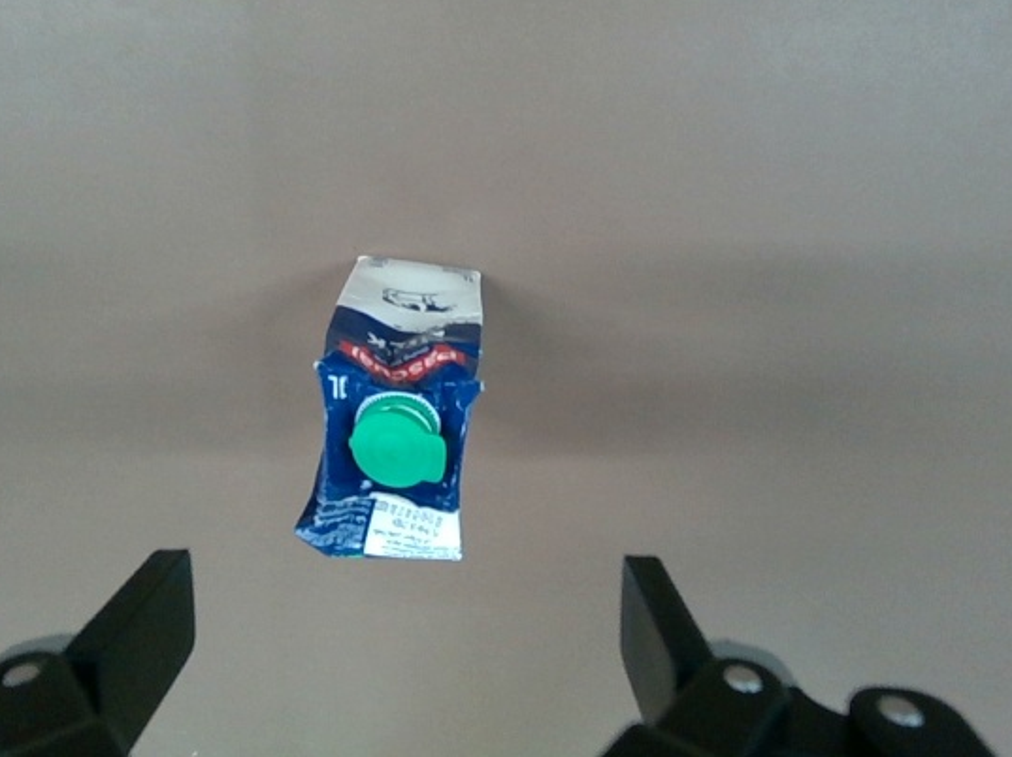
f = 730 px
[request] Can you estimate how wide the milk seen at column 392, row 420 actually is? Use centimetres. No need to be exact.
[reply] Around 5 cm.
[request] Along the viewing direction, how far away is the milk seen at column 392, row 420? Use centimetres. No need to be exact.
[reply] Around 26 cm.
